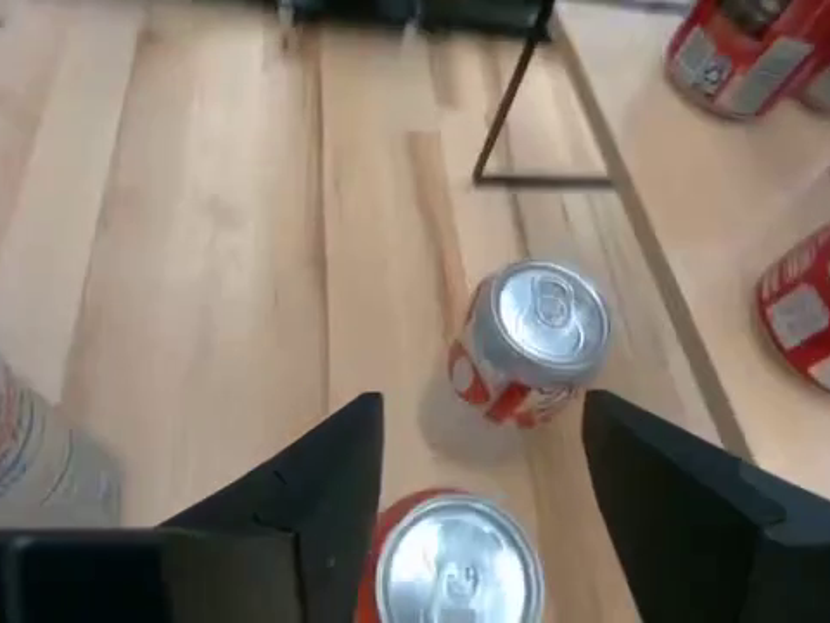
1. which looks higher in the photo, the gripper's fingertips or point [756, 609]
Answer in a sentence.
In the photo, the gripper's fingertips appear higher than point [756, 609].
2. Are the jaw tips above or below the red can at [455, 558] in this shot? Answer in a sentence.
The jaw tips appear above the red can at [455, 558] in the shot.
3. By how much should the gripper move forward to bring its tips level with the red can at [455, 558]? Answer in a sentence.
The approach depth from the fingertips to the red can at [455, 558] is about 4.2 centimetres.
